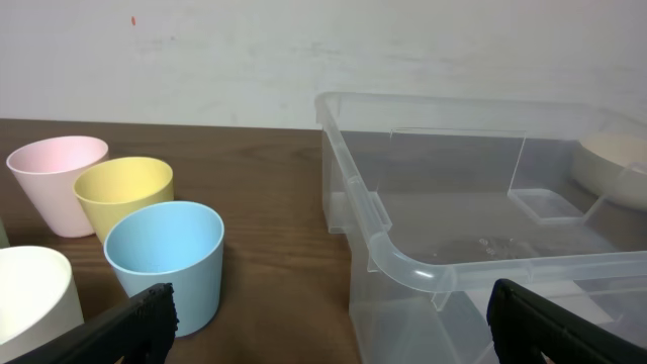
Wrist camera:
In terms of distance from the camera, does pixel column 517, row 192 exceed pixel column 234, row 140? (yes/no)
no

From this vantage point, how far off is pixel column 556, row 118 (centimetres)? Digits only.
44.7

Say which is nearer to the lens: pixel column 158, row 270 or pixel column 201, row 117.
pixel column 158, row 270

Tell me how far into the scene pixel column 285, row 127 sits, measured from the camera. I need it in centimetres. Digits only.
60.6

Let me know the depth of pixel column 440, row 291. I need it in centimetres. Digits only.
14.9

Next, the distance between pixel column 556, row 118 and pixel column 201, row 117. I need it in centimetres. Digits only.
55.4

